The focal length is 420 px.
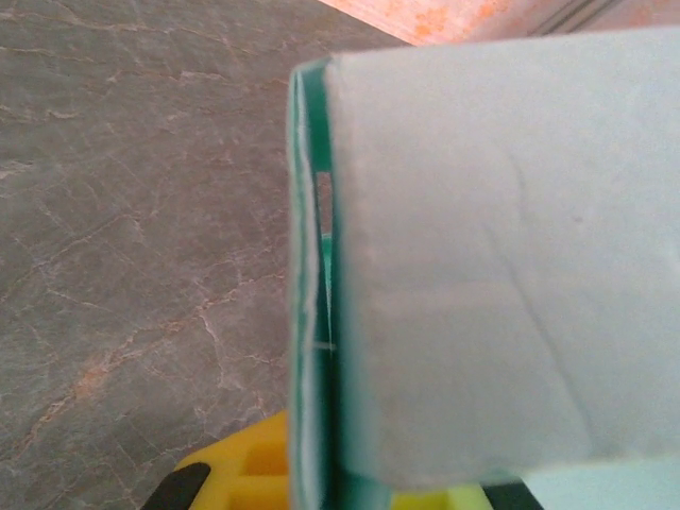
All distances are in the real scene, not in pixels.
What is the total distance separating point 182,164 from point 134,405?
0.469ft

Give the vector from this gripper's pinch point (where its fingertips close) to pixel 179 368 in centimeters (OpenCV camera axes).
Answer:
(-8.0, 2.2, 11.6)

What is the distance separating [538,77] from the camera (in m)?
0.065

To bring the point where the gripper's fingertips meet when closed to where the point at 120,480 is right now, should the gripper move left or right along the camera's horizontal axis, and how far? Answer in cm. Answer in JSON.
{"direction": "left", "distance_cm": 9.2}

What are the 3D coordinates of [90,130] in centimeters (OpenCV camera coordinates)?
(-13.5, -7.0, 23.0)

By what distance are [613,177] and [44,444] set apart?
0.207 metres

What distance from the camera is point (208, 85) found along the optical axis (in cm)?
29.9

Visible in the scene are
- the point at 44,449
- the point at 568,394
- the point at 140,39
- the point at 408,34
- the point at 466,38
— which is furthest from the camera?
the point at 466,38

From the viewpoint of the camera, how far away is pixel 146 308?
21.1 cm

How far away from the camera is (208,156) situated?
27.4cm

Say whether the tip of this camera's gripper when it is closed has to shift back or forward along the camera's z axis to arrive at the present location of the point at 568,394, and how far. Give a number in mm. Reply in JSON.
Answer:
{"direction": "back", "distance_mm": 42}

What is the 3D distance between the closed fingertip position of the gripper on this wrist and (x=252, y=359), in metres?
0.153

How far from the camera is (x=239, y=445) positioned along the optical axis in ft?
0.228

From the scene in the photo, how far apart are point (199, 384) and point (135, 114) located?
0.164 metres

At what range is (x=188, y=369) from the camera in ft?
0.696

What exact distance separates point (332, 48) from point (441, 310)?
437 millimetres

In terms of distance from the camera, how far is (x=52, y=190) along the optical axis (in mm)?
204

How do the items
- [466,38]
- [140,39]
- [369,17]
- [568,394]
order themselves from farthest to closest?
1. [466,38]
2. [369,17]
3. [140,39]
4. [568,394]

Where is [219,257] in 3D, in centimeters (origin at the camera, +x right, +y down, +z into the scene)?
(-6.9, 0.1, 25.0)

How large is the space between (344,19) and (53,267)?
1.381 feet

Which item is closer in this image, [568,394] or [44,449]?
[568,394]

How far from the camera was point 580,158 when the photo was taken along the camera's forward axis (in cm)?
6.1

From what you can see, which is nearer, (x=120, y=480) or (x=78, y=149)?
(x=120, y=480)

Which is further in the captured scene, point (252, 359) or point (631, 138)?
point (252, 359)

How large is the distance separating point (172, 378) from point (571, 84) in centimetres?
20.3

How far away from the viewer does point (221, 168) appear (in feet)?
0.908

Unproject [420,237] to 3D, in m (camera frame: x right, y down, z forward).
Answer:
(0.012, -0.003, 0.058)
